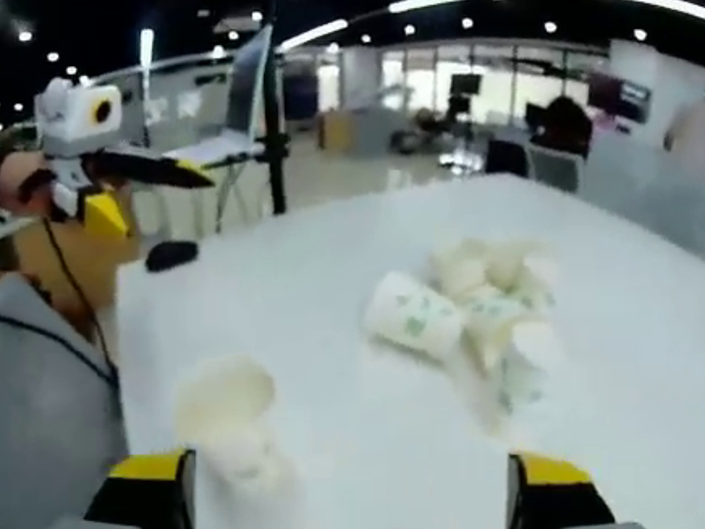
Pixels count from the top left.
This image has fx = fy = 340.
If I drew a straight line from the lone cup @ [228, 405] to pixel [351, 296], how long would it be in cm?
I'd say 26.4 cm.
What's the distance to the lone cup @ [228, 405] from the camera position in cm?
Maybe 17.6 cm.
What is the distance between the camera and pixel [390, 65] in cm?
About 522.4 cm from the camera.
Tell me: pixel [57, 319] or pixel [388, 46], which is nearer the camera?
Pretty sure it's pixel [57, 319].
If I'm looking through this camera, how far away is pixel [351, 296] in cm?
42.7 cm, roughly.
